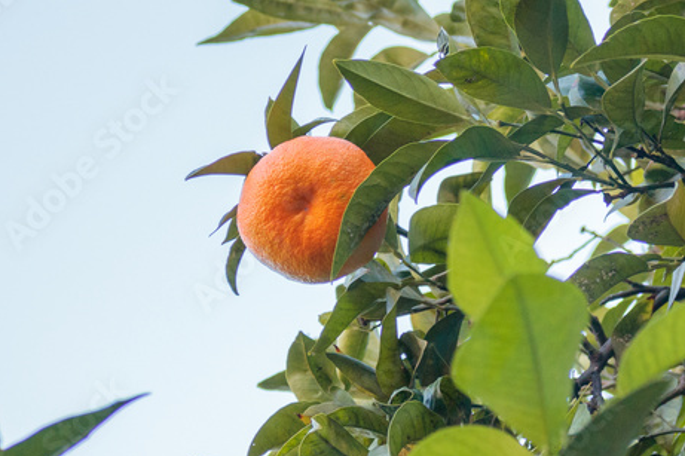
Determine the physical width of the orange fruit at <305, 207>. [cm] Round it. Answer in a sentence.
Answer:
From the image, the width of the orange fruit at <305, 207> is estimated at 8 centimetres.
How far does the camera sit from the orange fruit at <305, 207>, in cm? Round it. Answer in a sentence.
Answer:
In this image, the depth of the orange fruit at <305, 207> is roughly 84 centimetres.
